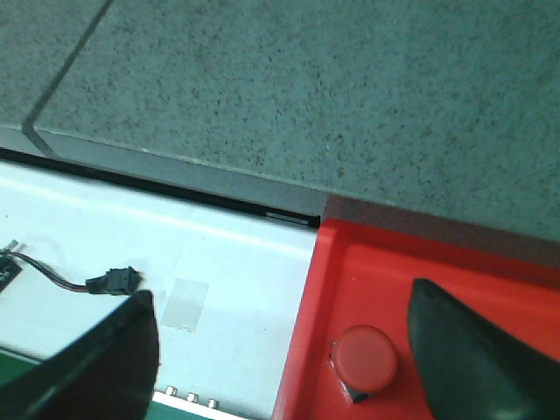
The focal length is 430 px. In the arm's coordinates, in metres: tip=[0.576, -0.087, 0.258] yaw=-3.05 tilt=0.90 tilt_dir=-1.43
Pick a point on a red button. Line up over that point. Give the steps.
Red button: at (364, 353)
Going straight down, the gripper lands at: (310, 405)
Offset right in the picture ≈ 0.034 m
Offset up in the picture ≈ 0.021 m
Picture right, in the arm's axes = (cos(yaw), sin(yaw)) = (cos(-3.05), sin(-3.05)) = (-0.996, -0.091)
Picture up, in the arm's axes = (-sin(yaw), cos(yaw)) = (0.091, -0.996)
Move = offset right × picture right + offset up × picture up = 0.034 × (-0.996, -0.091) + 0.021 × (0.091, -0.996) = (-0.032, -0.024) m
Target = tip + move = (0.576, -0.087) + (-0.032, -0.024) = (0.544, -0.111) m
Distance to move = √((-0.032)² + (-0.024)²) = 0.040 m
Lined up before the move (within 0.02 m)? 0.040 ≥ 0.02, so no
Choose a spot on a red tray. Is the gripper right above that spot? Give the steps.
Red tray: at (364, 269)
Going straight down, the gripper lands at: (310, 405)
Offset right in the picture ≈ 0.050 m
Offset up in the picture ≈ 0.102 m
Picture right, in the arm's axes = (cos(yaw), sin(yaw)) = (cos(-3.05), sin(-3.05)) = (-0.996, -0.091)
Picture up, in the arm's axes = (-sin(yaw), cos(yaw)) = (0.091, -0.996)
Move = offset right × picture right + offset up × picture up = 0.050 × (-0.996, -0.091) + 0.102 × (0.091, -0.996) = (-0.041, -0.106) m
Target = tip + move = (0.576, -0.087) + (-0.041, -0.106) = (0.535, -0.193) m
Distance to move = √((-0.041)² + (-0.106)²) = 0.114 m
Lined up (within 0.02 m)? 0.114 ≥ 0.02, so no
